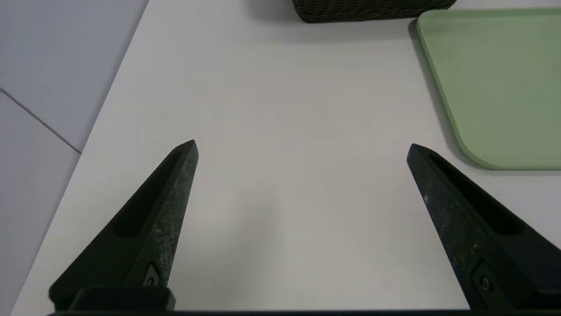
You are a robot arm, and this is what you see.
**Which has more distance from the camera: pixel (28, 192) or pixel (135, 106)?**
pixel (135, 106)

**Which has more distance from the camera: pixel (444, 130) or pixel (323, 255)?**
pixel (444, 130)

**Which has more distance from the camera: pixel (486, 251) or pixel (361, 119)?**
pixel (361, 119)

